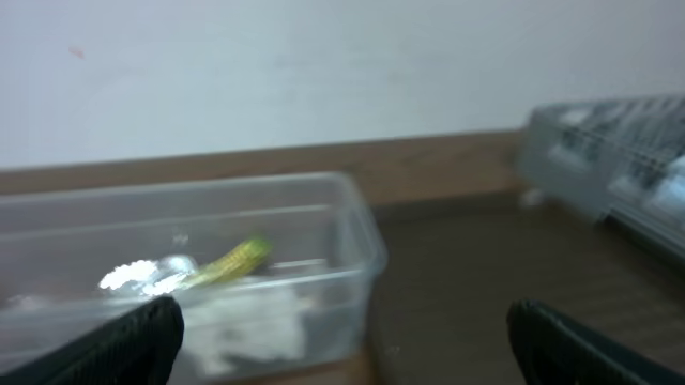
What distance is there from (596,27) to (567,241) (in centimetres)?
51.3

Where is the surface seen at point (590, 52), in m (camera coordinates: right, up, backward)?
(0.486, 0.278, -0.682)

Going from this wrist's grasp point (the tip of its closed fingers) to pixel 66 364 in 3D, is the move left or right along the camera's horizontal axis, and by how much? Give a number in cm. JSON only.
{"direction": "left", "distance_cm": 4.7}

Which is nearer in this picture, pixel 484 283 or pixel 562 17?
pixel 484 283

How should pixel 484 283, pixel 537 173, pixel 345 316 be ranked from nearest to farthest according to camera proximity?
1. pixel 345 316
2. pixel 484 283
3. pixel 537 173

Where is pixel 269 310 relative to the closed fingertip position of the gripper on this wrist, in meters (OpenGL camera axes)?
(-0.054, -0.051, -0.154)

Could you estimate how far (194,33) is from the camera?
511mm

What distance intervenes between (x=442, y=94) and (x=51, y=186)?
0.648 metres

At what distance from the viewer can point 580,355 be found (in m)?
0.069

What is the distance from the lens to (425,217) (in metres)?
0.427

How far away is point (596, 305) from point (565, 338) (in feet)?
0.999

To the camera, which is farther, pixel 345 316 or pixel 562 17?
pixel 562 17

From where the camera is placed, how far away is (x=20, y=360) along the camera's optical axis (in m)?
0.199

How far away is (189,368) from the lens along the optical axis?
0.773 ft

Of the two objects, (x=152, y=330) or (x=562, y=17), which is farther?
(x=562, y=17)

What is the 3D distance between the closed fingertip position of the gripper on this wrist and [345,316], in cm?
15.0

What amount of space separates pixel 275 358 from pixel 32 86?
0.542 metres

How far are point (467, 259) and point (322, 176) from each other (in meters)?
0.176

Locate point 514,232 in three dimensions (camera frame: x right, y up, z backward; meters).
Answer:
(0.197, -0.046, -0.404)

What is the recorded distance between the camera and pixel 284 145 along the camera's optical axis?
2.039ft

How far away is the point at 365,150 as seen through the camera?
2.016ft

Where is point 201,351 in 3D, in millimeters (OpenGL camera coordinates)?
(-96, -106, -232)

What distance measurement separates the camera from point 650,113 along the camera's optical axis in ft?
1.795

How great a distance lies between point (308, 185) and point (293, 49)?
326 mm

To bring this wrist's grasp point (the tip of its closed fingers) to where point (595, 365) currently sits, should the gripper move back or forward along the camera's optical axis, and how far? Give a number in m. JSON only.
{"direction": "back", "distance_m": 0.030}

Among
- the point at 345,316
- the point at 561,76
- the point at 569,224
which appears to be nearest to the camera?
the point at 345,316

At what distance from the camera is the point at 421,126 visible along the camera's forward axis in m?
0.671
